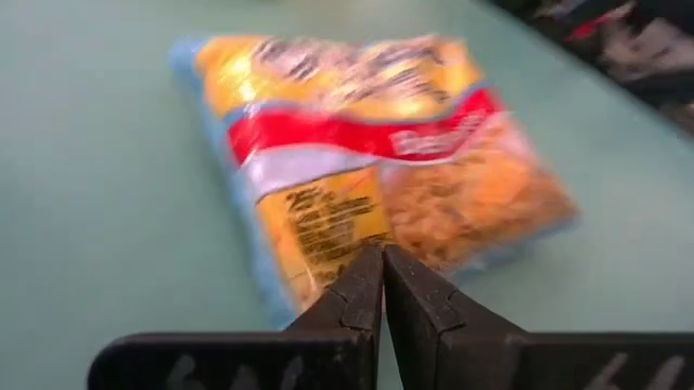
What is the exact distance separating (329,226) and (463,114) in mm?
73

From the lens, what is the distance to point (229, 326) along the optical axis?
110mm

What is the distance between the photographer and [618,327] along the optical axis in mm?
170

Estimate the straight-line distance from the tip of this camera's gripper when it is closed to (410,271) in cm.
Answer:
2.5

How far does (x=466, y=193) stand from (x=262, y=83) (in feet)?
0.256

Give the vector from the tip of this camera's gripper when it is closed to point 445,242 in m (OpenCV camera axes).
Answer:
(0.020, -0.005, 0.001)

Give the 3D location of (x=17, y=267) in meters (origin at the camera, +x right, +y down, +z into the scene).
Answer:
(-0.095, 0.020, 0.100)

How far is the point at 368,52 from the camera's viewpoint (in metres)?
0.140

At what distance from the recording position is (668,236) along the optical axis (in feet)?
0.785

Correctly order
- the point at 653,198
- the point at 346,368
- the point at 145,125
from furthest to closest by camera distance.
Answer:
the point at 653,198
the point at 145,125
the point at 346,368

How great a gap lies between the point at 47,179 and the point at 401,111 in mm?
123

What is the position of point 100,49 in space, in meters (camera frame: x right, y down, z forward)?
(-0.115, -0.069, 0.160)

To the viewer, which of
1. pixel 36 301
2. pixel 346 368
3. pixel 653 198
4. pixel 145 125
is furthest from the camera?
pixel 653 198

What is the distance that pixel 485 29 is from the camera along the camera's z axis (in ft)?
1.121

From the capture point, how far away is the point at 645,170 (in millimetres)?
290

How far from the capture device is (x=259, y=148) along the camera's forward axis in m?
0.106

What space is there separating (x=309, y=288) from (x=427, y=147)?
0.063 m

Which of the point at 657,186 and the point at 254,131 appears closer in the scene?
the point at 254,131

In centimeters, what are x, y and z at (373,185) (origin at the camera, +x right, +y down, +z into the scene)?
(0.7, -0.4, 10.8)

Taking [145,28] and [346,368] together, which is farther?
[145,28]

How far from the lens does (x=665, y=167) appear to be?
0.309 m

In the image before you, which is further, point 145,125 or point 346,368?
point 145,125

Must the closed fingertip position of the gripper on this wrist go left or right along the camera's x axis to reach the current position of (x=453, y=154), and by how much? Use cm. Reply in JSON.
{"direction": "right", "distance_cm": 2.7}

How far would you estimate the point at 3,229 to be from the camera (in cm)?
10.4

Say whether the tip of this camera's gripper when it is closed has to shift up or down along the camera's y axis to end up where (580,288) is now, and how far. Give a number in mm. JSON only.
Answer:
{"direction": "down", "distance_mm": 27}

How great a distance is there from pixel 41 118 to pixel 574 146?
1.050 feet

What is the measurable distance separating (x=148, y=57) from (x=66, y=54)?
0.031m
